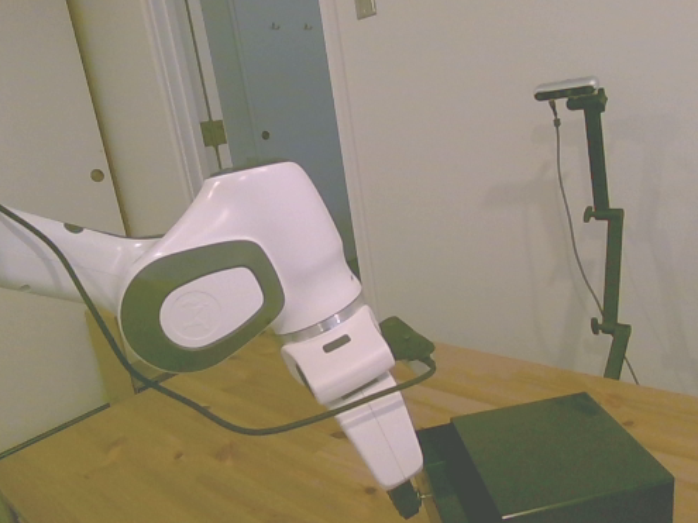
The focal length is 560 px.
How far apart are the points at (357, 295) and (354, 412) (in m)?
0.096
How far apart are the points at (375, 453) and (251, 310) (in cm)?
13.4
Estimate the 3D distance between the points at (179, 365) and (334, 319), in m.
0.116
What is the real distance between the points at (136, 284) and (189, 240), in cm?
4.5
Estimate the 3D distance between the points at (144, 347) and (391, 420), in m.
0.176
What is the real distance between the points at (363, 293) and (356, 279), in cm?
1.3
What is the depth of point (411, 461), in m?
0.403
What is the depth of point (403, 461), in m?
0.401
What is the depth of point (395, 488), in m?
0.492
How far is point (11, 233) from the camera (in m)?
0.418
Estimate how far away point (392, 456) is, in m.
0.399
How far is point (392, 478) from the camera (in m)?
0.400
